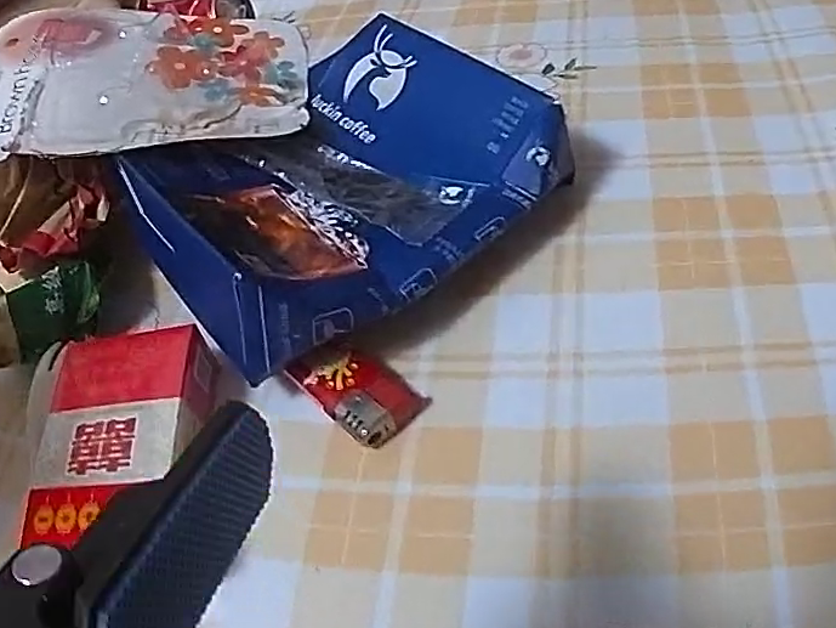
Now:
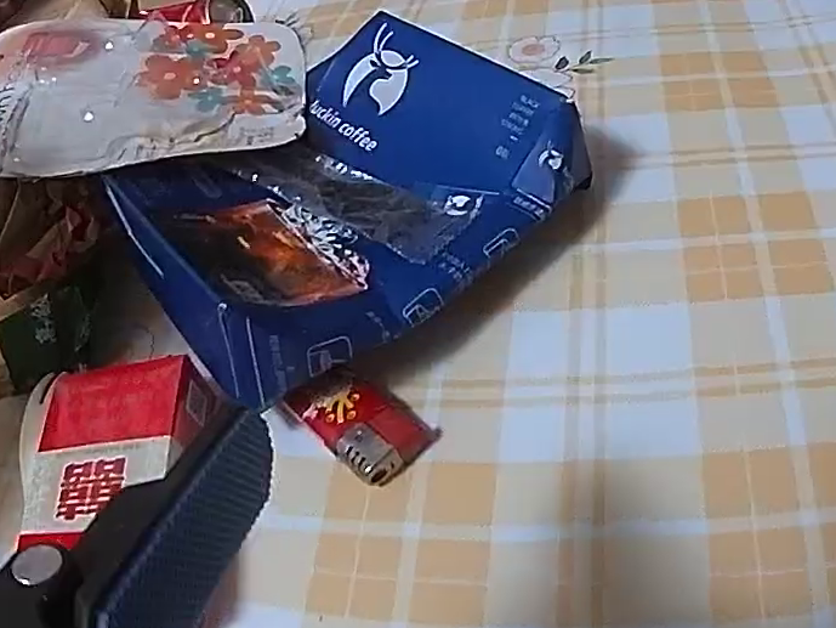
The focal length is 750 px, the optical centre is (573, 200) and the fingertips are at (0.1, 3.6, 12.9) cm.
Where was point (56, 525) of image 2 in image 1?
[68, 480]
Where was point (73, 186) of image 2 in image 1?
[85, 166]
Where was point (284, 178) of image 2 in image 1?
[288, 165]
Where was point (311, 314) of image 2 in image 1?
[315, 287]
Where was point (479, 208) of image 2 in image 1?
[471, 198]
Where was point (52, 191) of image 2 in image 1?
[64, 170]
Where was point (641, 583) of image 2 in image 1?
[614, 540]
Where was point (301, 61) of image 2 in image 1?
[303, 57]
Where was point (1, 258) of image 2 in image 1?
[11, 232]
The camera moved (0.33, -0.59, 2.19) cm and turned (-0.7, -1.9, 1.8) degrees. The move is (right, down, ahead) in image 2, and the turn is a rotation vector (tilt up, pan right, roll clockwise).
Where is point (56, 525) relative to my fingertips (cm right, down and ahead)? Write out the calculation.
Same point in image 1: (68, 480)
Lens distortion: too large to triangulate
Depth ≈ 16.2 cm
Right of the camera ≈ -14.9 cm
Down from the camera ≈ 9.3 cm
Offset = (right, down, depth) − fingertips = (-14.9, 9.3, 16.2) − (0.1, 3.6, 12.9) = (-15.0, 5.7, 3.3) cm
Is that point where the fingertips would close? no
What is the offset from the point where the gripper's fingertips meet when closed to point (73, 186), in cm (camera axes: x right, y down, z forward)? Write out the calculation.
Same point in image 1: (85, 166)
Lens distortion: too large to triangulate
Depth ≈ 25.2 cm
Right of the camera ≈ -20.1 cm
Down from the camera ≈ -0.6 cm
Offset = (right, down, depth) − fingertips = (-20.1, -0.6, 25.2) − (0.1, 3.6, 12.9) = (-20.2, -4.2, 12.3) cm
Is that point where the fingertips would close? no
